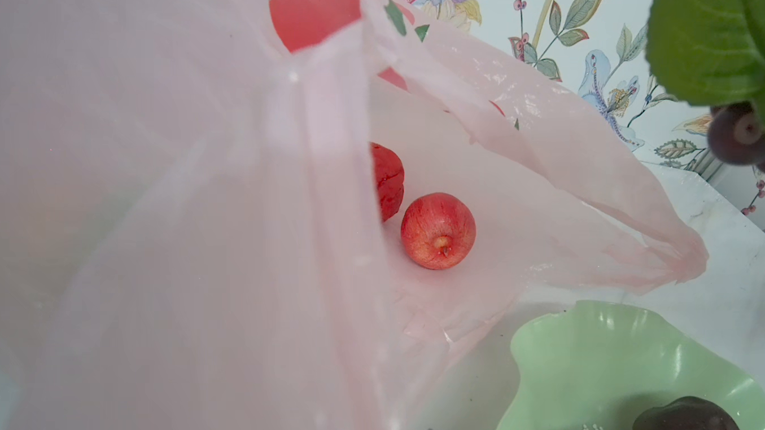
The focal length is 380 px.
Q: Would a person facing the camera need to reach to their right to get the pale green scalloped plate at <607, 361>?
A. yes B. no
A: B. no
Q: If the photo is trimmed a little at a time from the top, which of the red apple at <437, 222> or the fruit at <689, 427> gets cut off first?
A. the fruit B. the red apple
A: B. the red apple
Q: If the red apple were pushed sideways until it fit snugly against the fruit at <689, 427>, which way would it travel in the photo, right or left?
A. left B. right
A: B. right
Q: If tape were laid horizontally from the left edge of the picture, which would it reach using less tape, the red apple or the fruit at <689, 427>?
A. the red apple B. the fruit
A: A. the red apple
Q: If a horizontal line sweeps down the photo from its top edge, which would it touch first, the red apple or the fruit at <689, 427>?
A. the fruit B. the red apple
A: B. the red apple
